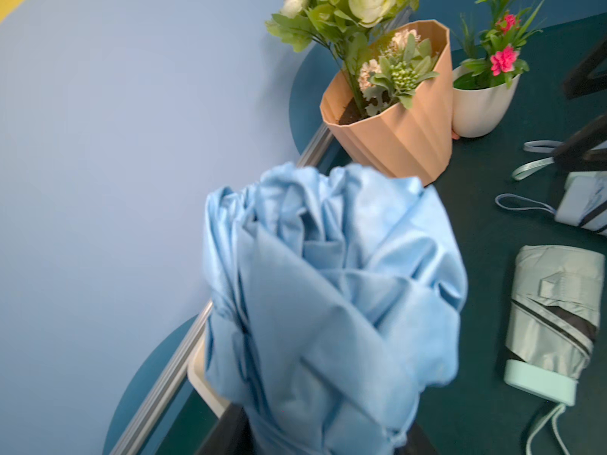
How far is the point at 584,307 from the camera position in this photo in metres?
0.241

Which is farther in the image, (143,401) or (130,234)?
(143,401)

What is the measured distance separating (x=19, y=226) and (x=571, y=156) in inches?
21.69

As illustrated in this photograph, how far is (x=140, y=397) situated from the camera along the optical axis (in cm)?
46.9

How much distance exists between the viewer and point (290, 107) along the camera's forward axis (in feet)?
1.757

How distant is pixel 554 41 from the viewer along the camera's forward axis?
0.454m

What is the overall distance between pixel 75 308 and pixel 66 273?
0.051 m

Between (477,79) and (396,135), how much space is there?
0.162 meters

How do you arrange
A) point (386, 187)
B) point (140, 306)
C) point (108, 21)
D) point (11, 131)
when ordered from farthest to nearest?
1. point (140, 306)
2. point (108, 21)
3. point (11, 131)
4. point (386, 187)

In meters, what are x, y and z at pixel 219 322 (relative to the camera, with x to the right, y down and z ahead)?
(-0.022, 0.023, 0.067)

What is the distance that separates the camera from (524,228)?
1.085ft

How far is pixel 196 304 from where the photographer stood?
50.2 cm

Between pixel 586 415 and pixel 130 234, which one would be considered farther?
pixel 130 234

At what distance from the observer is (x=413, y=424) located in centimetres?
6.2

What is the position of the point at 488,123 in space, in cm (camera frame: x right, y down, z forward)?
(30.7, -16.1, 41.7)

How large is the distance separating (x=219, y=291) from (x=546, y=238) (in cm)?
41.4

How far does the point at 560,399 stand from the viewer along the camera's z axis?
0.722 ft

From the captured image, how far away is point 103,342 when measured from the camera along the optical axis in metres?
0.416

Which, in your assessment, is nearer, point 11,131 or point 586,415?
point 586,415

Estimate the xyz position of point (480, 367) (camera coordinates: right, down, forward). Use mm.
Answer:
(210, 155, 282)

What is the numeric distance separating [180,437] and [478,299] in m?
0.568

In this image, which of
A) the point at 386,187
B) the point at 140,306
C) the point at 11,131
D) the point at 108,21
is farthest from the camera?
the point at 140,306

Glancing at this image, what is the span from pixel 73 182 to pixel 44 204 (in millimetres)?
40
